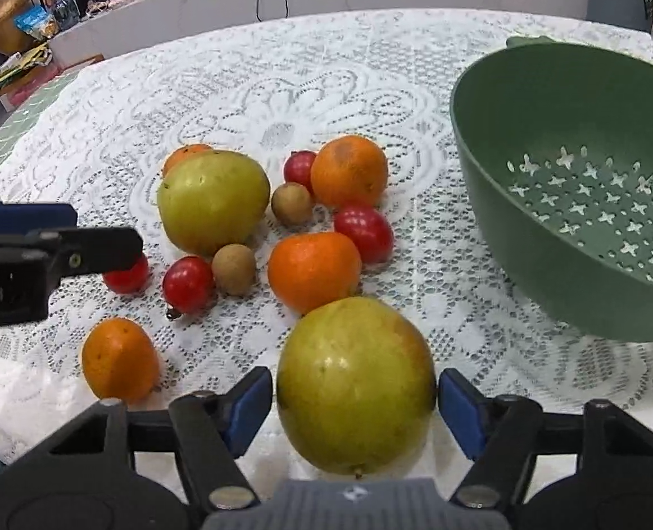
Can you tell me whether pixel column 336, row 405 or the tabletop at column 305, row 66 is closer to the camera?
Closer: pixel column 336, row 405
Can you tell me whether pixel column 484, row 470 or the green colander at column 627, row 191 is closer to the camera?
Closer: pixel column 484, row 470
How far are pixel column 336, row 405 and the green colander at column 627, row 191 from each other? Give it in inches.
About 10 in apart.
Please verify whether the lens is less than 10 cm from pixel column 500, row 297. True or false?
false
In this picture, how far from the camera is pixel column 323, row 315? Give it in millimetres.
About 148 mm from the camera.
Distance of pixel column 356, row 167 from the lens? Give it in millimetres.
Pixel column 356, row 167 sits about 230 mm away.
